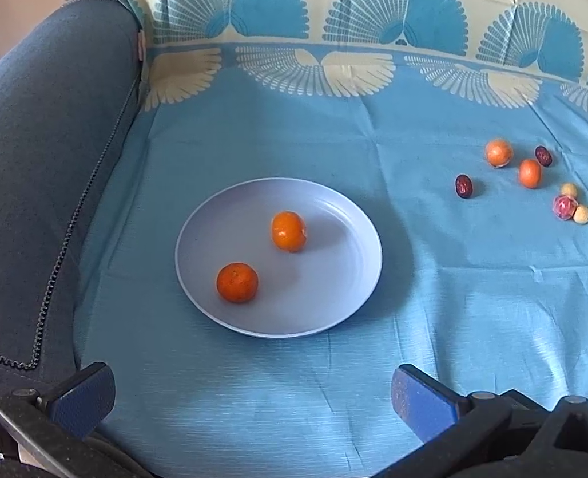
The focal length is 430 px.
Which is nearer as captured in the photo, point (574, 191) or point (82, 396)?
point (82, 396)

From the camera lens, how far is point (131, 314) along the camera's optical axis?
0.368 metres

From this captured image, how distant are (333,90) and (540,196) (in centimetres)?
34.7

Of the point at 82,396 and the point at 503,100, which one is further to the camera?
the point at 503,100

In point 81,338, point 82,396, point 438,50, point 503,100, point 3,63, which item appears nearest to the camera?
point 82,396

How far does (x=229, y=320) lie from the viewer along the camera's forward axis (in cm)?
36.7

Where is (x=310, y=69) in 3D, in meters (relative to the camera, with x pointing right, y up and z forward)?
(0.031, 0.285, 0.680)

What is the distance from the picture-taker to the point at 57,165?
38.6 cm

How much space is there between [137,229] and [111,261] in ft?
0.161

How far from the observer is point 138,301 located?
37.9 cm

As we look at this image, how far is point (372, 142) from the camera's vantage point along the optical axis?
1.837 feet

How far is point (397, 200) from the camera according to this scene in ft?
1.618

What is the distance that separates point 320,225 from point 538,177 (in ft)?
1.016

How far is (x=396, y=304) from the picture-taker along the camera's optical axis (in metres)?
0.396

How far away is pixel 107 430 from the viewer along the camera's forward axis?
0.300m

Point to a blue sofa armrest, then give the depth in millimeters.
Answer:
[0,203], 299 millimeters

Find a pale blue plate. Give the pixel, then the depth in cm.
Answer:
(343, 306), 38.2 cm

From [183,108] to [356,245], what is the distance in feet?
1.169

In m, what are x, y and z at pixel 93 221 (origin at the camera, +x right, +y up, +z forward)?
(-0.229, 0.022, 0.451)
